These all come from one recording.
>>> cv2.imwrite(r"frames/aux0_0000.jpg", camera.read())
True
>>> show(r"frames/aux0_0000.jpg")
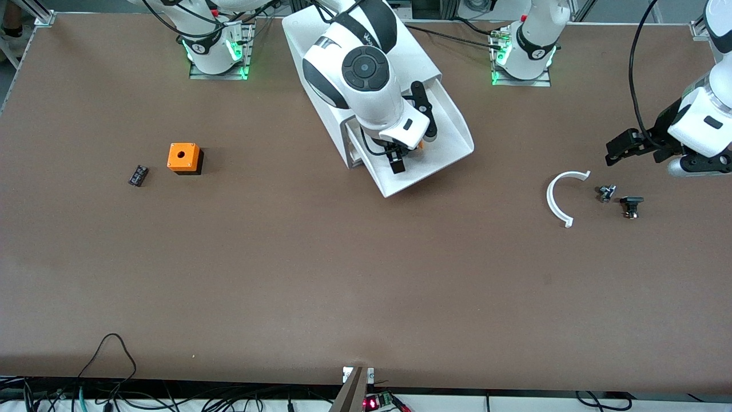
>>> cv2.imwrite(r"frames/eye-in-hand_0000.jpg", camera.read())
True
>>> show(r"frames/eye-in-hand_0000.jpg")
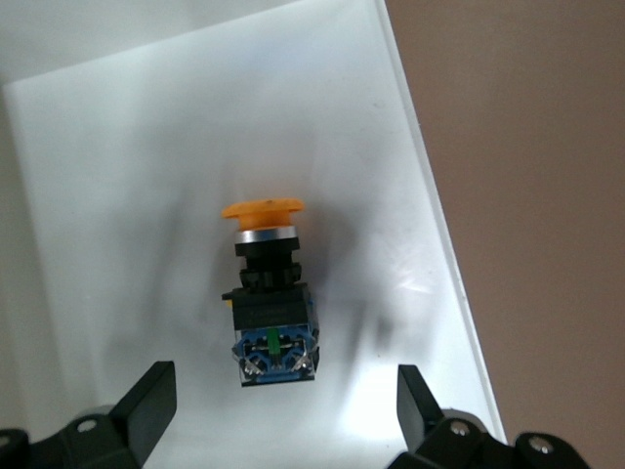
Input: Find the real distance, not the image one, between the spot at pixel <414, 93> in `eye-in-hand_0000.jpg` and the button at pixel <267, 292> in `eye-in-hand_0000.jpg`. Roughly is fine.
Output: Roughly 26 centimetres
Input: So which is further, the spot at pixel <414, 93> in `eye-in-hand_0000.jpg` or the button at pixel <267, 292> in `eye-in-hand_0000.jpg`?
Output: The spot at pixel <414, 93> in `eye-in-hand_0000.jpg`
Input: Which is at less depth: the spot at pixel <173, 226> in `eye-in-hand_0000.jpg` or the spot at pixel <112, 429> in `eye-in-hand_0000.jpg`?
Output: The spot at pixel <112, 429> in `eye-in-hand_0000.jpg`
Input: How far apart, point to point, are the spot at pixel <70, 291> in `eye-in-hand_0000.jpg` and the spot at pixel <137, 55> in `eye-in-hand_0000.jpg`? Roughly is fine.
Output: Roughly 13 centimetres
